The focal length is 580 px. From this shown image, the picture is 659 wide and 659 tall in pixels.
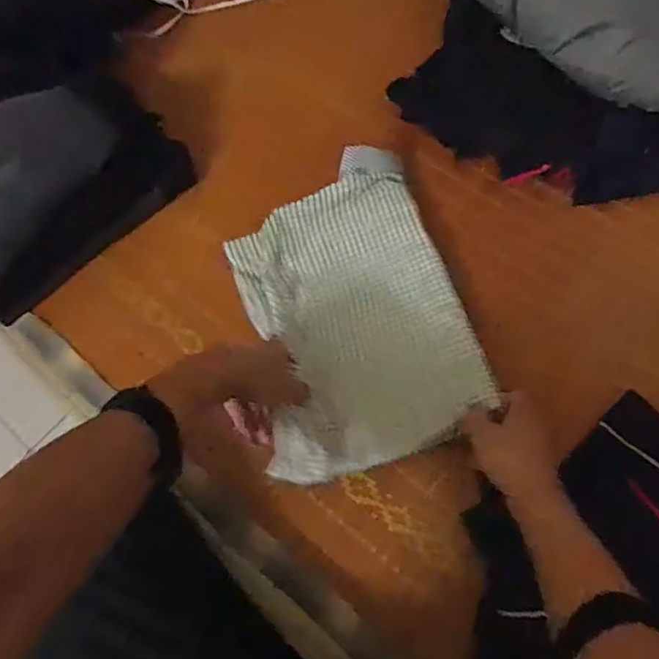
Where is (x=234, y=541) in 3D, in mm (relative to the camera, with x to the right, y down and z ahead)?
(-100, 224, 622)

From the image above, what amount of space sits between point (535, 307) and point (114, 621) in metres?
0.574

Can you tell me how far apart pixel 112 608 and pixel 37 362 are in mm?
328

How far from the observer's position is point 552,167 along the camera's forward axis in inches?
28.50

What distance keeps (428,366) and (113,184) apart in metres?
0.464

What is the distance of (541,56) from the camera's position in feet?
2.324

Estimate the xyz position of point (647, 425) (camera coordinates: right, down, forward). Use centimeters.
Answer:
(35.0, 10.5, 62.5)

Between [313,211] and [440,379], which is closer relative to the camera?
[440,379]

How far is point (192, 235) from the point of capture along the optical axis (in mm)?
793

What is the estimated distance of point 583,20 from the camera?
671mm

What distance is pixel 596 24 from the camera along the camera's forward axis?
2.199 ft

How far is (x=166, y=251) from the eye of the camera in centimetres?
77.3

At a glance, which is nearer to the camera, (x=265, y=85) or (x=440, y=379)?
(x=440, y=379)

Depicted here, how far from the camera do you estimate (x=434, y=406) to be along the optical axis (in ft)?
2.065

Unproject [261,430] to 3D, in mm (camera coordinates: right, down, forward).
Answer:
(-73, 109, 635)

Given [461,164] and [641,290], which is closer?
[641,290]

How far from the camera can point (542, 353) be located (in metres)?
0.696

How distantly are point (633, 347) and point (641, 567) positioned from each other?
0.788 ft

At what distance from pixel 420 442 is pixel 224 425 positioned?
20.9cm

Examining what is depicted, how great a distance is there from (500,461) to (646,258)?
0.327m

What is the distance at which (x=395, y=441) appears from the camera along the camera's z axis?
62.6cm

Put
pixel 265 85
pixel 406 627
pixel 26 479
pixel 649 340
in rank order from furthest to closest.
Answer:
pixel 265 85
pixel 649 340
pixel 406 627
pixel 26 479

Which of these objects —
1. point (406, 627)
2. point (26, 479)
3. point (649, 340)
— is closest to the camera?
point (26, 479)
